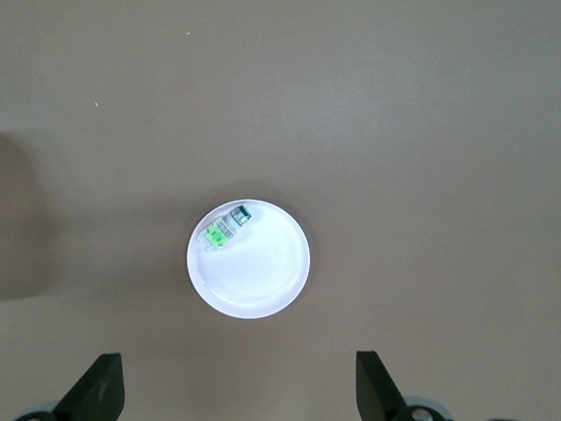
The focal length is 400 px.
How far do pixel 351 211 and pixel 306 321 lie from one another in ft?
0.616

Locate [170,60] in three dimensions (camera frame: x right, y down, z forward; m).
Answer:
(-0.158, -0.214, 0.561)

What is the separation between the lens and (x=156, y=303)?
61.7 centimetres

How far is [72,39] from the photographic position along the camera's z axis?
21.73 inches

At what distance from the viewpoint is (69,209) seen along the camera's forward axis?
0.589 m

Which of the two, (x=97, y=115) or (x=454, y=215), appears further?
(x=454, y=215)

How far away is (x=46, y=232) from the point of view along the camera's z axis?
0.593 meters

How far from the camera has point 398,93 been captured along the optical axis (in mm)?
579

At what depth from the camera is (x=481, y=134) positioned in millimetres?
592

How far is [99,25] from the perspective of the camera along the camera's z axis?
55.0 cm

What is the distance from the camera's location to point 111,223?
595 mm

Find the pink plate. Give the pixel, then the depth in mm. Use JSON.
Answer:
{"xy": [263, 276], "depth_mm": 612}

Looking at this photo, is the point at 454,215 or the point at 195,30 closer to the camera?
the point at 195,30

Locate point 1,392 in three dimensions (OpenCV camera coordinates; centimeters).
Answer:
(-46.5, 30.4, 63.3)

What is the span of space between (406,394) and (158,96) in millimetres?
614

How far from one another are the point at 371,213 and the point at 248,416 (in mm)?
392

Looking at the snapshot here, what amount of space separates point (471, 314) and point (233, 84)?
51.3 centimetres
